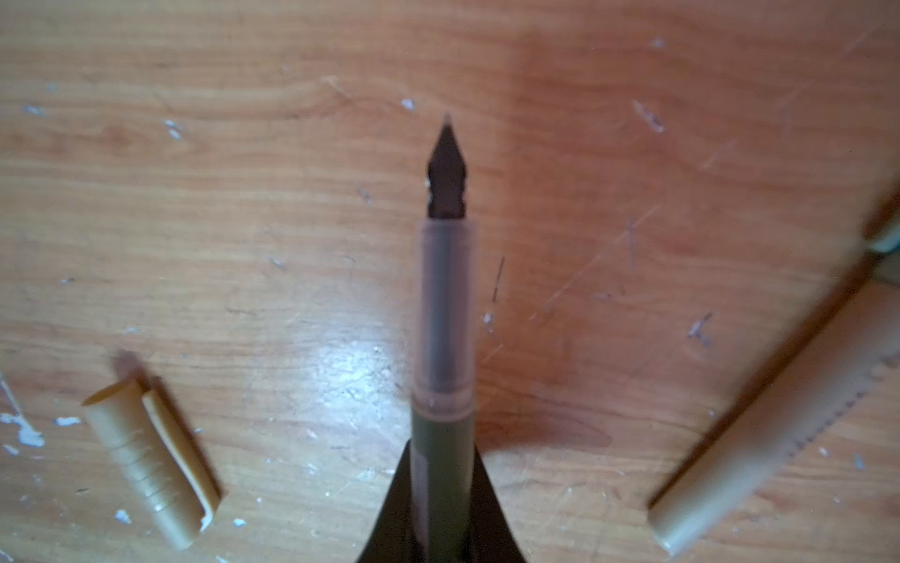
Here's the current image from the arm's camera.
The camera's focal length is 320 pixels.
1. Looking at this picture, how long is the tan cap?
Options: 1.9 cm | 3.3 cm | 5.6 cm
5.6 cm
